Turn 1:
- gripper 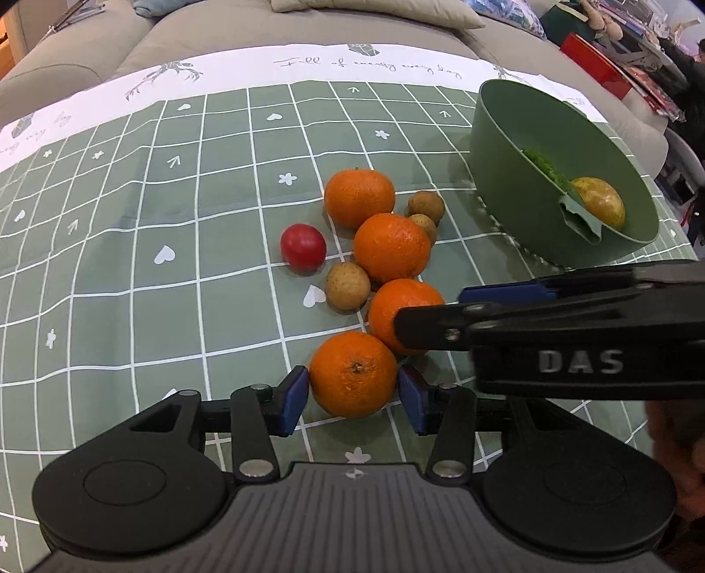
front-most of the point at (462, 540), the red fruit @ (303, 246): The point at (462, 540)
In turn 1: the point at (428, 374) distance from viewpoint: 18.4 centimeters
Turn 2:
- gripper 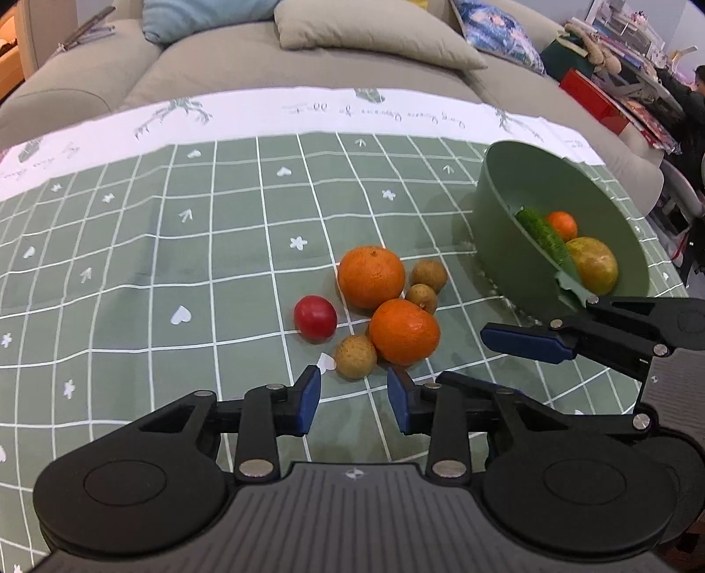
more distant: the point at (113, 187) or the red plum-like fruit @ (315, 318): The point at (113, 187)
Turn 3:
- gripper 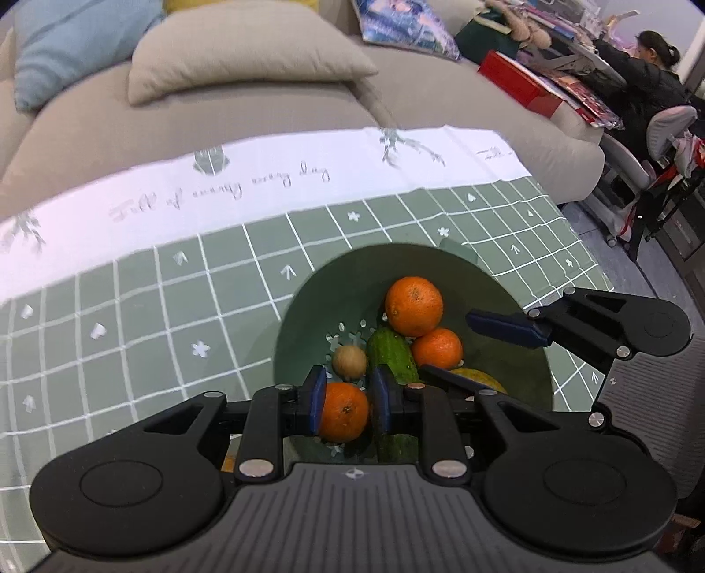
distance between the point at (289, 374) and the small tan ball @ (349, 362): 5.8 centimeters
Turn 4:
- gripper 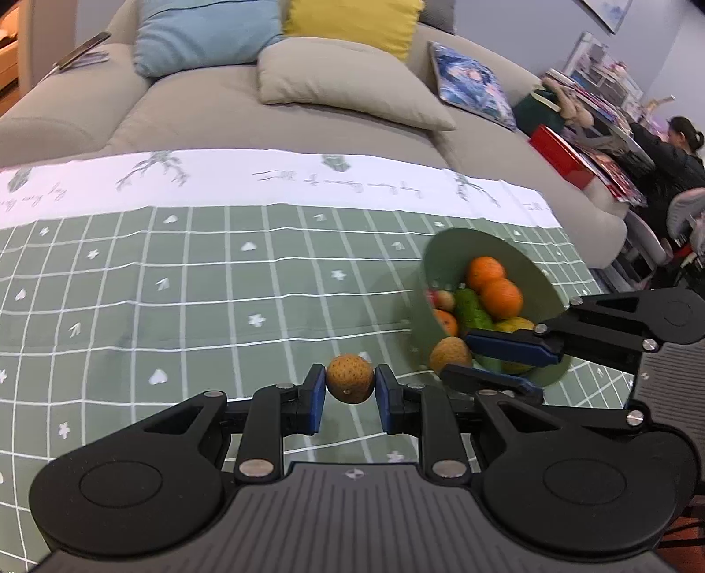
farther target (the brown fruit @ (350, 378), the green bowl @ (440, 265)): The green bowl
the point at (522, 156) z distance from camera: 85.4 centimeters
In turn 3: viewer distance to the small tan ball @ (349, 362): 24.0 centimeters
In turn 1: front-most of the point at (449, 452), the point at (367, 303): The point at (449, 452)
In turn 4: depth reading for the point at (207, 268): 31.6 centimeters
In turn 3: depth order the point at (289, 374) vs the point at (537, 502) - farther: The point at (289, 374)
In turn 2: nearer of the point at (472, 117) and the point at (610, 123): The point at (472, 117)
